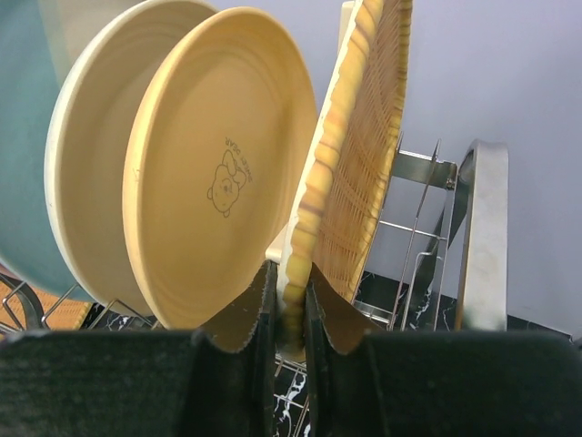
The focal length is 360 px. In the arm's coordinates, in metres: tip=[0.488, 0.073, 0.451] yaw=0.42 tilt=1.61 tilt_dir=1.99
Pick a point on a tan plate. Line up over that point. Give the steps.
Tan plate: at (219, 174)
Going straight down, the gripper lands at: (290, 268)
Offset right in the picture ≈ -0.044 m
Offset up in the picture ≈ 0.082 m
Picture right, in the arm's axes = (cos(yaw), sin(yaw)) = (cos(0.42), sin(0.42)) = (0.913, 0.408)
Picture up, in the arm's axes = (-sin(yaw), cos(yaw)) = (-0.408, 0.913)
Move = offset right × picture right + offset up × picture up = -0.044 × (0.913, 0.408) + 0.082 × (-0.408, 0.913) = (-0.074, 0.057) m
Goal = tip + move = (0.488, 0.073) + (-0.074, 0.057) = (0.414, 0.130) m
Distance to move = √((-0.074)² + 0.057²) = 0.093 m
Lined up to begin with (within 0.02 m)? 0.093 ≥ 0.02, so no
